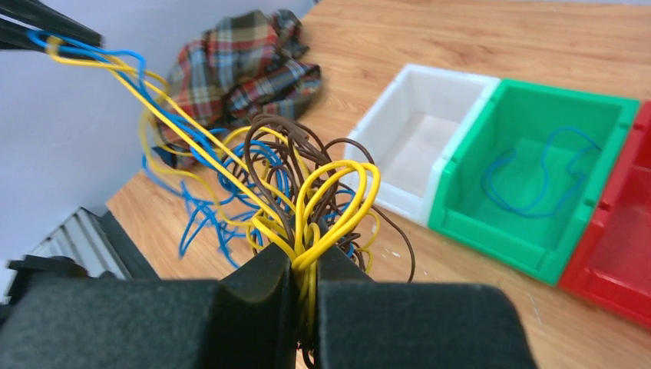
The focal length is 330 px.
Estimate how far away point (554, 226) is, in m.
0.331
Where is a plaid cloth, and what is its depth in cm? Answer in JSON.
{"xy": [238, 77], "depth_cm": 55.2}
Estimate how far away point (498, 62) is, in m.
0.489
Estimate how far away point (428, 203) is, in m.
0.342
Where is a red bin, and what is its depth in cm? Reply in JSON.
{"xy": [616, 230], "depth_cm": 31.0}
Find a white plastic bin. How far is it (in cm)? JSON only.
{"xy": [412, 128], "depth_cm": 46.9}
